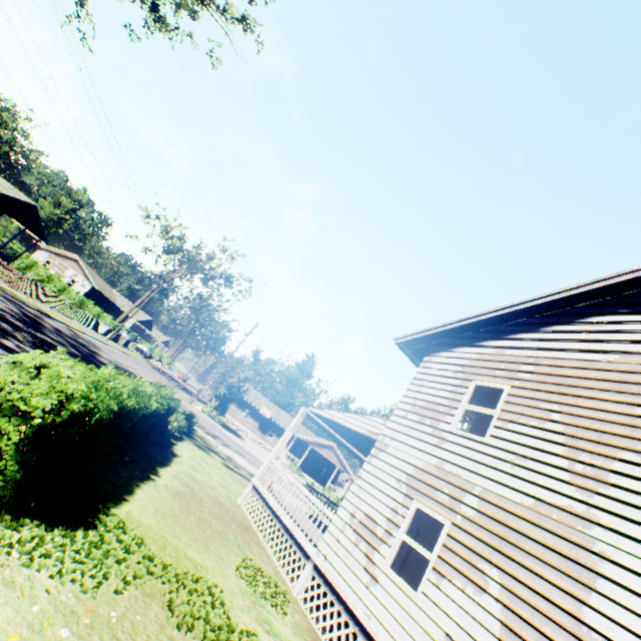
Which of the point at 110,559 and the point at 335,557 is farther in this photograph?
the point at 335,557

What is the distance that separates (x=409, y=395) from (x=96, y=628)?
854cm

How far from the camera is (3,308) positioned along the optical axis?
15.3m

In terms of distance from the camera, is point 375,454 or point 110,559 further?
point 375,454

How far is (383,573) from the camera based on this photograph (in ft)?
23.0

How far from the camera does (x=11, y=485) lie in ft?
13.2

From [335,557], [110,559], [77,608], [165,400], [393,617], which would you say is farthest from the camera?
[165,400]

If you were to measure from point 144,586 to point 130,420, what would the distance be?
3617 millimetres

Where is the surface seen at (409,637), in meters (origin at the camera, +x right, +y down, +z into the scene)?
(1.64, 5.86, 5.93)

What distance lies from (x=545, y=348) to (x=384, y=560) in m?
6.37

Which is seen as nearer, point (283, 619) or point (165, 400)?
point (283, 619)

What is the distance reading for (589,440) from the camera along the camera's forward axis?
6.10 m

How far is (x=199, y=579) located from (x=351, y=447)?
1018 cm

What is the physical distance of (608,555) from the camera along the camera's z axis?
16.2 ft

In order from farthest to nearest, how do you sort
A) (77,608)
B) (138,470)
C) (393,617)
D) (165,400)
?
1. (165,400)
2. (138,470)
3. (393,617)
4. (77,608)

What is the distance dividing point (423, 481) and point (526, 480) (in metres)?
2.30

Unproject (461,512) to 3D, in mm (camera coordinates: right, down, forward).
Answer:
(2977, 4058, 6781)

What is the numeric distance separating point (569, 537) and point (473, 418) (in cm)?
825

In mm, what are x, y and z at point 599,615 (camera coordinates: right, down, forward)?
(3995, 4224, 4590)

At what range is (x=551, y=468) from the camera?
621 cm

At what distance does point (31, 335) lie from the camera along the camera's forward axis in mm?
14398

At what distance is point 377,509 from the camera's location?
8.19 meters

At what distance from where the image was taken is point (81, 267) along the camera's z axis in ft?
175
